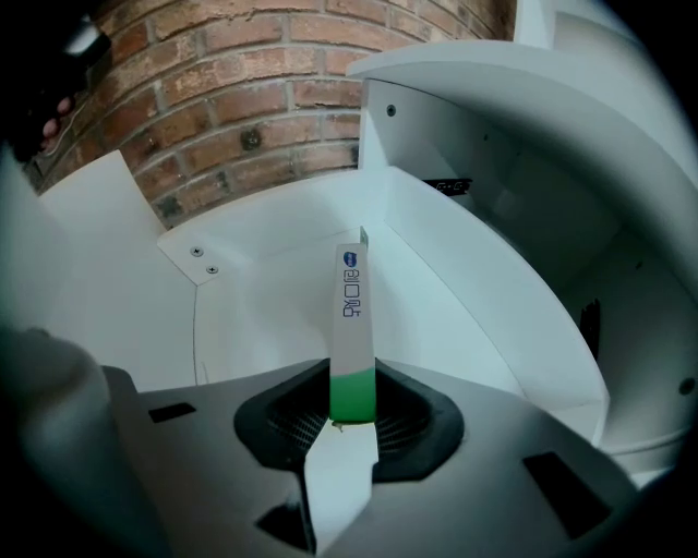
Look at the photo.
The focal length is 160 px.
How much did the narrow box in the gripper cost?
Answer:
I can't tell what the box cost from this photo.
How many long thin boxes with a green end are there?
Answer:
There is one long thin box with a green end.
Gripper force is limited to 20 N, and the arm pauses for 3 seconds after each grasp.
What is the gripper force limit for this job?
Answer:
The gripper force limit is 20 N.
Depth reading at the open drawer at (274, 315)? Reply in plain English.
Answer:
The z-distance from the camera to the open drawer at (274, 315) is 6.2 inches.
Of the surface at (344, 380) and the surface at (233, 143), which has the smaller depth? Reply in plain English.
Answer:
Comparing the surface at (344, 380) and the surface at (233, 143), the smaller distance from the camera belongs to the surface at (344, 380).
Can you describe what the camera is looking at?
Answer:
A gripper is at a narrow white box with a green end, with an open white drawer behind it. White furniture surrounds the drawer, and a brick-patterned surface is visible at the top.
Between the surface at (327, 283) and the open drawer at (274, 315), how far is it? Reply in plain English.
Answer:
The actual distance between the open drawer at (274, 315) and the surface at (327, 283) is close to 2.6 inches.
